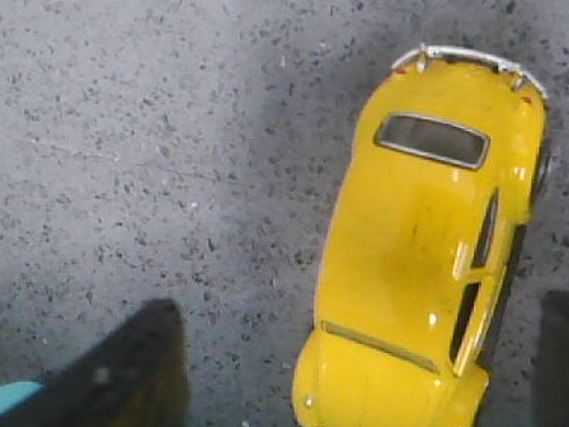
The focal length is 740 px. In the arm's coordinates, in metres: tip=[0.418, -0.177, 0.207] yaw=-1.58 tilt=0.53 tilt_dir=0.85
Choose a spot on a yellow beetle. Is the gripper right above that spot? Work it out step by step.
Yellow beetle: pixel (447, 169)
Where the gripper would land: (435, 324)
Offset right in the image ≈ 0.001 m
Offset up in the image ≈ 0.034 m
Image right, in the arm's axes = (cos(yaw), sin(yaw)) = (cos(-1.58), sin(-1.58)) = (-0.009, -1.000)
Image up, in the arm's axes = (-sin(yaw), cos(yaw)) = (1.000, -0.009)
Move = offset right * image right + offset up * image up = 0.001 * (-0.009, -1.000) + 0.034 * (1.000, -0.009) = (0.034, -0.001) m
New position = tip + move = (0.418, -0.177) + (0.034, -0.001) = (0.452, -0.178) m
Length of the move = sqrt(0.034^2 + (-0.001)^2) = 0.034 m
Lined up (within 0.02 m)? 0.034 >= 0.02, so no
